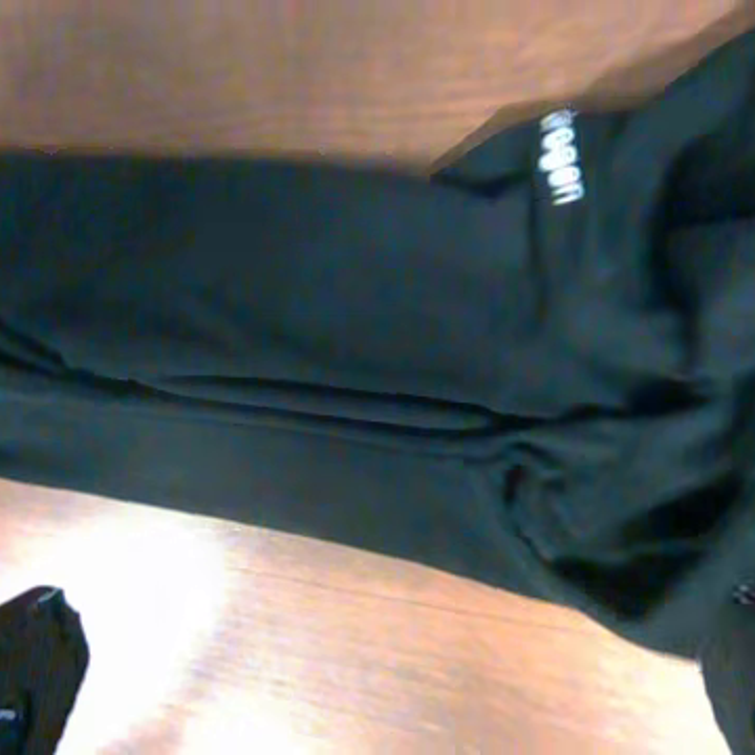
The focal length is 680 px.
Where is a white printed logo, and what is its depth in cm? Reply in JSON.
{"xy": [556, 164], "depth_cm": 28.6}
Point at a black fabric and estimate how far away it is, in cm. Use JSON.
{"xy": [449, 370], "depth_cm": 32.4}
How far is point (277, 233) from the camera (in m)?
0.36
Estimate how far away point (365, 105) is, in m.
0.35
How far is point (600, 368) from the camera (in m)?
0.29
